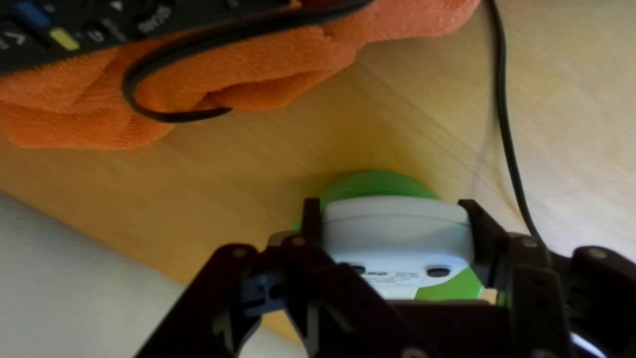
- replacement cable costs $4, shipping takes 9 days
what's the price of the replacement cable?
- The replacement cable costs $4.
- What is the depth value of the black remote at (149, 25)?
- Around 0.115 meters.
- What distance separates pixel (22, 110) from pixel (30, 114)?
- Around 0.003 meters.
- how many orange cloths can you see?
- There is one orange cloth.
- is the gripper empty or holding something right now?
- holding something
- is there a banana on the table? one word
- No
